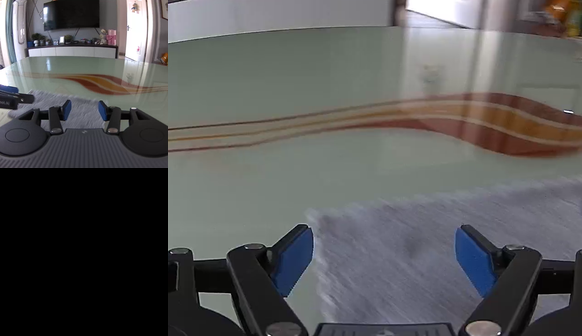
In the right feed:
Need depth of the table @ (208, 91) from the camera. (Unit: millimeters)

It's roughly 358 mm from the lens.

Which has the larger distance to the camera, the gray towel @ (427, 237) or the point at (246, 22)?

Probably the point at (246, 22).

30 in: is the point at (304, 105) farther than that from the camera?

No

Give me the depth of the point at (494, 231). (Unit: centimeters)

It's roughly 21 cm from the lens.

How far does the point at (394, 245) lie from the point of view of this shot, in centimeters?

20 cm, roughly.

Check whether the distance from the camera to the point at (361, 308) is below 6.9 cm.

No

